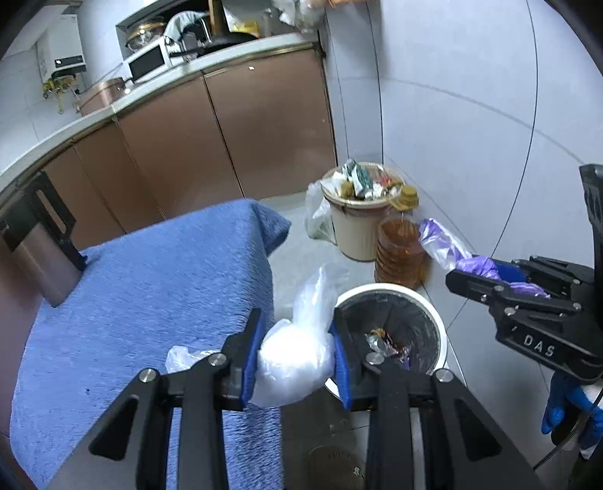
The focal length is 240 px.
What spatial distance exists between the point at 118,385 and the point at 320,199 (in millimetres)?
790

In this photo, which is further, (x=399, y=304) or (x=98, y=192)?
(x=98, y=192)

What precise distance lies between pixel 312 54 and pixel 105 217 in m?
0.979

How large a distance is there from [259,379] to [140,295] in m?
0.274

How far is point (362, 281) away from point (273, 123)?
0.698 m

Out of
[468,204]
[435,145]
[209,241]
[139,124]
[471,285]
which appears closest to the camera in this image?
[471,285]

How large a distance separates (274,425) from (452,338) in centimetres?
60.3

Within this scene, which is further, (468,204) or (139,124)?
(139,124)

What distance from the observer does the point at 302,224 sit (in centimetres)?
106.6

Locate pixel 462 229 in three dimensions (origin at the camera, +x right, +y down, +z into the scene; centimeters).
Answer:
(37.1, -3.9, 45.0)

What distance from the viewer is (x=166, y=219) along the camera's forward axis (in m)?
1.073

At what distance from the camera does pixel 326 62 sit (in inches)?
26.23

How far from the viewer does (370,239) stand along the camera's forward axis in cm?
73.5

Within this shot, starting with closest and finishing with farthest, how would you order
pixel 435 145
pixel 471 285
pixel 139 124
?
pixel 471 285 < pixel 435 145 < pixel 139 124

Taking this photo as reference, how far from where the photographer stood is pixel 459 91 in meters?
0.311

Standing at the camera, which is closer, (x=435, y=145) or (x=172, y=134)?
(x=435, y=145)

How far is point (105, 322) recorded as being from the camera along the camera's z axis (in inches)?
9.35

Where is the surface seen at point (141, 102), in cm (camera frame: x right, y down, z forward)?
(-65.6, -59.6, 67.5)

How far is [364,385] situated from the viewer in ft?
0.228

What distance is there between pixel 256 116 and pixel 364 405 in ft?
3.180

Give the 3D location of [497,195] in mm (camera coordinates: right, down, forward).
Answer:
(358, -93, 314)

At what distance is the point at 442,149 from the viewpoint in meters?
0.449

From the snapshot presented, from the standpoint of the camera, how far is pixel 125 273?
308 mm
